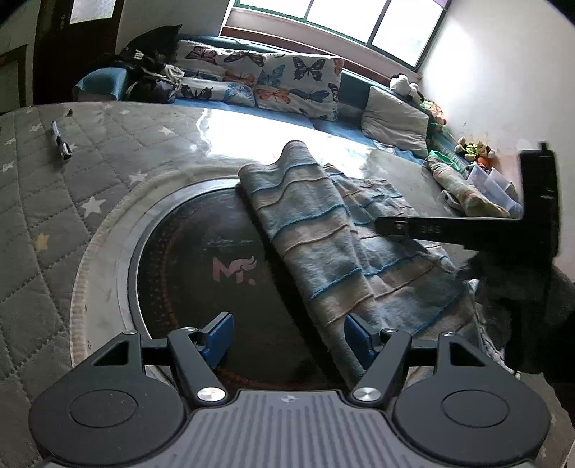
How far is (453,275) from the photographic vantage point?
24.1 cm

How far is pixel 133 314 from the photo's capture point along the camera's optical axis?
15.4cm

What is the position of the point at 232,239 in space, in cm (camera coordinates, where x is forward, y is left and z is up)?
(22.9, 5.0, 1.1)

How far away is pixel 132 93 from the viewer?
3.327 ft

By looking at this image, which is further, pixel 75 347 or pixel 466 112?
pixel 466 112

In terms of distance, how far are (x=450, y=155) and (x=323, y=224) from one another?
2142mm

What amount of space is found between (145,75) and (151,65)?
0.073 metres

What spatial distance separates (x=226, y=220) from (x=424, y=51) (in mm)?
3270

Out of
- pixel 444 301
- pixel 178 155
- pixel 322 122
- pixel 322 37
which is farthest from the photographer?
pixel 322 37

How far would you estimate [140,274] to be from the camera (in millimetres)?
177

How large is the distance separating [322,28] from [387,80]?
832mm

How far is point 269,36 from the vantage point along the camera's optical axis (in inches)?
64.68

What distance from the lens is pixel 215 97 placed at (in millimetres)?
1313

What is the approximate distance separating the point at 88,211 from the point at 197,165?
136 mm

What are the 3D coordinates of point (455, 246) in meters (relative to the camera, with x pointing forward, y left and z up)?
(0.354, -0.253, 0.008)

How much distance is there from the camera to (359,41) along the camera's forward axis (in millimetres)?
2047

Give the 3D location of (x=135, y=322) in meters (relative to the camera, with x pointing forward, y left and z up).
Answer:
(0.151, 0.101, -0.046)

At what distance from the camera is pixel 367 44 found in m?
2.055

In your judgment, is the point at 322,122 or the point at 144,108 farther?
the point at 322,122

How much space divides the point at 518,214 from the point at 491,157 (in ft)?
1.757

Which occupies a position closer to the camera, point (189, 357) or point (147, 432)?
point (147, 432)

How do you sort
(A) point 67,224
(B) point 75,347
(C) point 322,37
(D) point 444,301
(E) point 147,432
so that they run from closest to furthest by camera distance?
(E) point 147,432
(B) point 75,347
(A) point 67,224
(D) point 444,301
(C) point 322,37

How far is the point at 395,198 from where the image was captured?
0.361 m
